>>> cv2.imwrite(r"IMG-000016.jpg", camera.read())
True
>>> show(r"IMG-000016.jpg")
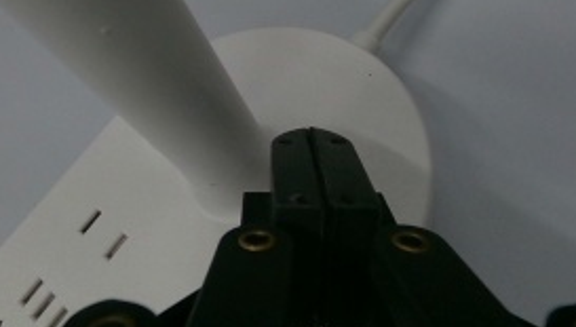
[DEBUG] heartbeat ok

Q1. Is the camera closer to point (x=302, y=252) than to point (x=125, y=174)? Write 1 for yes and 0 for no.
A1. 1

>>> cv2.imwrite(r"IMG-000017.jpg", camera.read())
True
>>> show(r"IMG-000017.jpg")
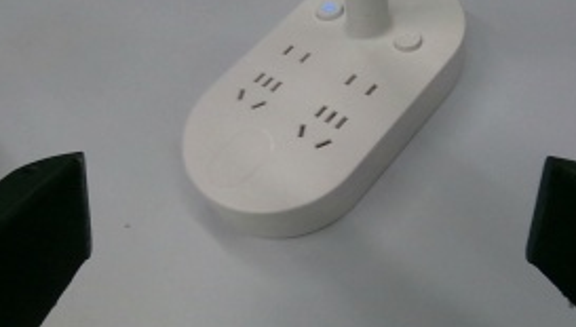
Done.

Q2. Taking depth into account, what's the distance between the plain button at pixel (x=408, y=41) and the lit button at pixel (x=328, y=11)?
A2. 0.053 metres

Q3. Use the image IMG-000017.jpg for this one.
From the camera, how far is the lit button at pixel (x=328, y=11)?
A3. 0.263 metres

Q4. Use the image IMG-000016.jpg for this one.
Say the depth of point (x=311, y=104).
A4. 0.132 metres

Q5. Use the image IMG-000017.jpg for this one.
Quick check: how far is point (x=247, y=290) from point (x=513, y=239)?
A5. 0.121 metres

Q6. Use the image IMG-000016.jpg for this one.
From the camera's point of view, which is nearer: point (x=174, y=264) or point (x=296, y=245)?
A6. point (x=296, y=245)

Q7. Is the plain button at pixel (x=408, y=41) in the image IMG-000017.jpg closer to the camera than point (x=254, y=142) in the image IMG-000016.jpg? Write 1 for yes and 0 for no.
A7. 0

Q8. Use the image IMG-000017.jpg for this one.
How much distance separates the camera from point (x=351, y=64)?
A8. 0.241 metres

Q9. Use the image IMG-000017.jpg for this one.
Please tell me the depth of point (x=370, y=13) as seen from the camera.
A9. 0.234 metres

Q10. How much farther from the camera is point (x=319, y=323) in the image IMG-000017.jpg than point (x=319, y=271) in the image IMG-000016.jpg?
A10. 0.130 metres

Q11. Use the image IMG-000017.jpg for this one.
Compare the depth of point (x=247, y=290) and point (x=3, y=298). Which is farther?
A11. point (x=247, y=290)

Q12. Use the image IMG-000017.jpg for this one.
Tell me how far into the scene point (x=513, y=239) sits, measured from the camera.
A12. 0.207 metres

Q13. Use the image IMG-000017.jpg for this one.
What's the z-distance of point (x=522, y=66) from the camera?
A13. 0.255 metres

